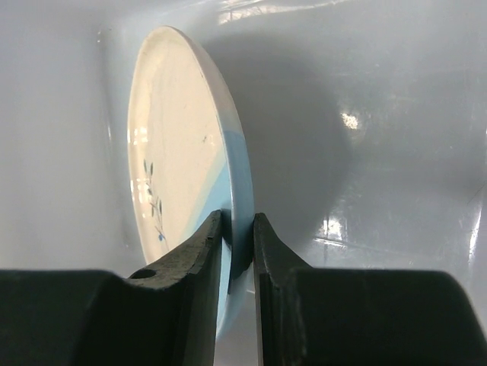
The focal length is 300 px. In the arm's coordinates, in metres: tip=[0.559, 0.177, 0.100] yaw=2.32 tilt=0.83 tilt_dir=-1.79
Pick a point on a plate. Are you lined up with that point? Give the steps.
Plate: pixel (190, 168)
Going straight down, the gripper lands at: (299, 188)
Gap right in the image ≈ -0.056 m
Gap up in the image ≈ 0.016 m
Image right, in the arm's axes = (cos(yaw), sin(yaw)) = (cos(2.32), sin(2.32)) = (-0.681, 0.732)
Image up, in the arm's axes = (-sin(yaw), cos(yaw)) = (-0.732, -0.681)
Move = gap right × image right + gap up × image up = -0.056 × (-0.681, 0.732) + 0.016 × (-0.732, -0.681) = (0.026, -0.052) m
Goal = tip + move = (0.559, 0.177) + (0.026, -0.052) = (0.585, 0.125) m
Distance to move = √(0.026² + (-0.052)²) = 0.058 m
Lined up (within 0.02 m)? 0.058 ≥ 0.02, so no
